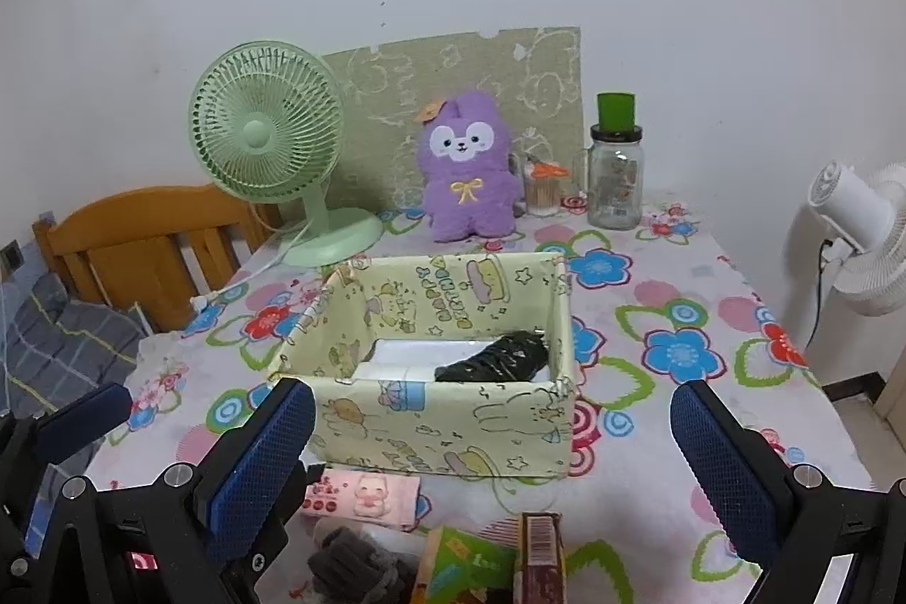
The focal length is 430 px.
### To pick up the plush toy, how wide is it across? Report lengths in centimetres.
12.3 cm

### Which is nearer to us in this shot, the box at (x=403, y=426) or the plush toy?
The box

